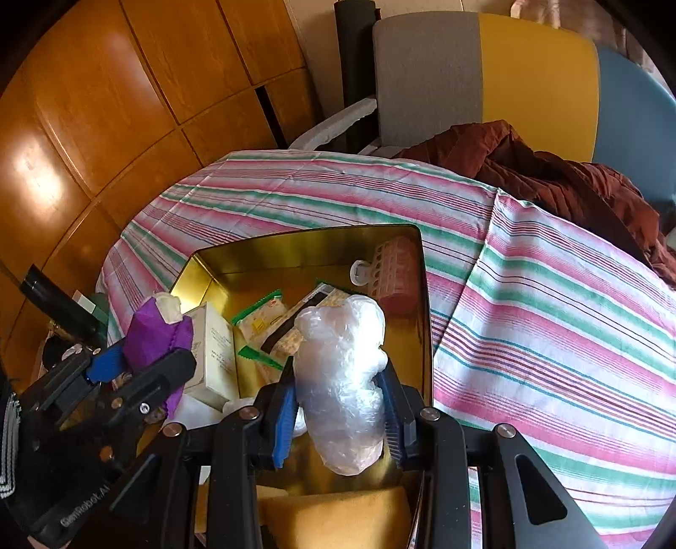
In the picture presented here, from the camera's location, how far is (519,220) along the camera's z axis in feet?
0.868

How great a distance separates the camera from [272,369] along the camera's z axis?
0.203 meters

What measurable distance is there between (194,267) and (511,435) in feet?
1.121

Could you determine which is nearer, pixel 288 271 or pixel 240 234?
pixel 288 271

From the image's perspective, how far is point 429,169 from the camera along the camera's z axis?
0.356 m

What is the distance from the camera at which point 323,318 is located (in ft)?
0.338

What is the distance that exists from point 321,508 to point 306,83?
4.814ft

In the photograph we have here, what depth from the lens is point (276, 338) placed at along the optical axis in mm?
193

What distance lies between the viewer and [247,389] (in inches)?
8.70

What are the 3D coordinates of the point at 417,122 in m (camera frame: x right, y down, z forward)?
(0.271, -0.581, 0.701)

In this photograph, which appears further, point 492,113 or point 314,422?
point 492,113

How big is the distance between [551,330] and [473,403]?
10.7 centimetres

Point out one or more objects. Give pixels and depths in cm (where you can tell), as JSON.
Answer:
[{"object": "crumpled clear plastic bag", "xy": [342, 372]}, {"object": "white carton", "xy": [213, 351], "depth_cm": 20.7}, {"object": "gold tin box", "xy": [303, 245], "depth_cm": 26.5}, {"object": "pink hair roller", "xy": [395, 270], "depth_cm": 21.1}]

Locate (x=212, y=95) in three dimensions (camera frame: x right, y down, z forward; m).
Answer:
(-0.468, -0.753, 0.675)

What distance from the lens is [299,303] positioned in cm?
22.5

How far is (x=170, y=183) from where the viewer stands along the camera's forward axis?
28.04 inches

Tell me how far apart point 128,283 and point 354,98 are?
3.263 feet

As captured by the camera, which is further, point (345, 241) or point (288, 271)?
point (288, 271)
